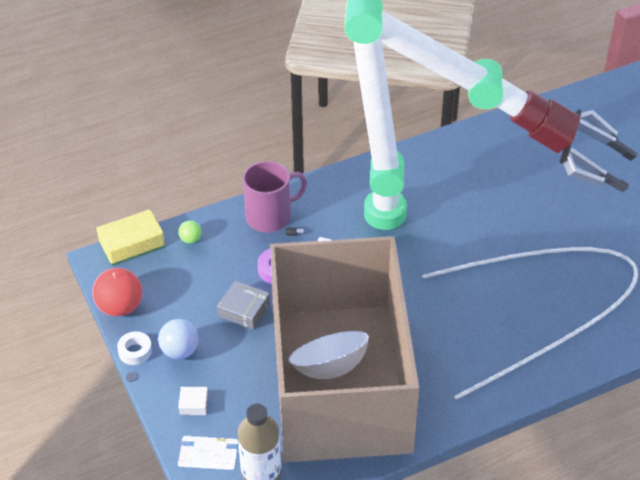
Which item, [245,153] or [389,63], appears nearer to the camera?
[389,63]

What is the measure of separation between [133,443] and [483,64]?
1.273 m

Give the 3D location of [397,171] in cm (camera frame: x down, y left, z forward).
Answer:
(-11.9, -13.4, 212.5)

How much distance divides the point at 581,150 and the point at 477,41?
150.8cm

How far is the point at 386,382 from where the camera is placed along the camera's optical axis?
1.976m

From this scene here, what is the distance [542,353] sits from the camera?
6.605 feet

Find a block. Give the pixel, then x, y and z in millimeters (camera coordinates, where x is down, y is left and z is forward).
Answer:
(193, 401), at (255, 200, 1933)

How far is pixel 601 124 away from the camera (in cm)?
212.7

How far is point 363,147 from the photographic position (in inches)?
136.50

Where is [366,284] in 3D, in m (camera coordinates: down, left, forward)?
(0.074, -0.077, 2.039)

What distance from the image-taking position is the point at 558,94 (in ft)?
8.080

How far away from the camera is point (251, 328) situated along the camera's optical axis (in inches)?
80.94

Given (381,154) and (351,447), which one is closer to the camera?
(351,447)

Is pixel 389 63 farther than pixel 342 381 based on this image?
Yes

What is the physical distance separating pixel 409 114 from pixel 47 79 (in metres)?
1.092

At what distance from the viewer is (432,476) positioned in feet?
8.960

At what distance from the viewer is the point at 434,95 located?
3619mm

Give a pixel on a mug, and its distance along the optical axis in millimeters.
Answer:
(272, 203), 2157 millimeters

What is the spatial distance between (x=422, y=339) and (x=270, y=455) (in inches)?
14.90
